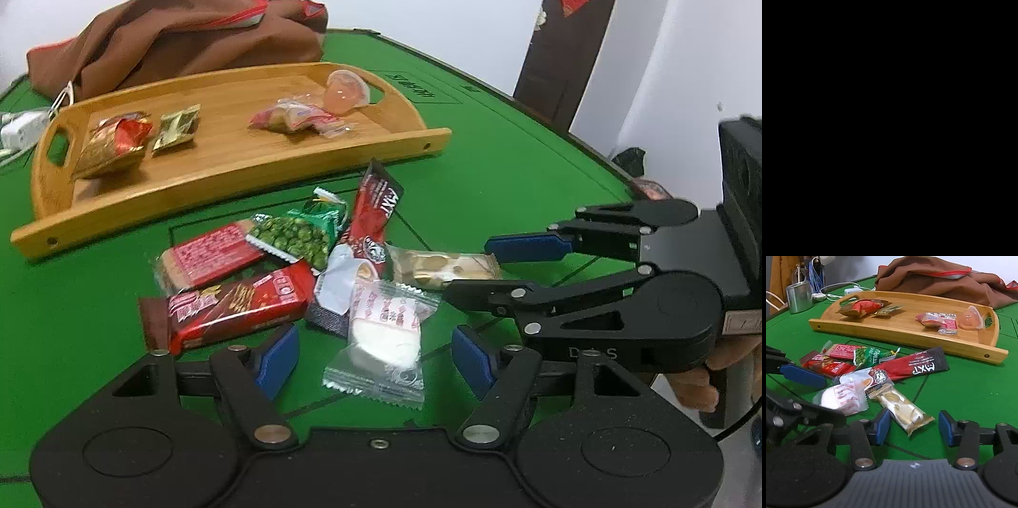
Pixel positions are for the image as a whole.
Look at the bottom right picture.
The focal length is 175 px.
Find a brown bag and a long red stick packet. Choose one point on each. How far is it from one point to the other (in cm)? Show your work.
Brown bag: at (941, 282), depth ~ 44.9 cm
Long red stick packet: at (913, 367), depth ~ 22.6 cm
Difference across the image ~ 25.8 cm
Depth difference = 44.9 - 22.6 = 22.3 cm
Total distance = sqrt(difference across the image**2 + depth difference**2) = sqrt(25.8**2 + 22.3**2) = 34.1 cm
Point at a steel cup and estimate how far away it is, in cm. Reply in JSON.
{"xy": [799, 297], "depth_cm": 42.1}
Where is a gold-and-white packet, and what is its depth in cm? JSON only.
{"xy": [902, 408], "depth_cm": 16.0}
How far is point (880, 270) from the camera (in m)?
0.800
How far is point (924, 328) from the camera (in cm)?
32.6
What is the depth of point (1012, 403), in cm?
19.7
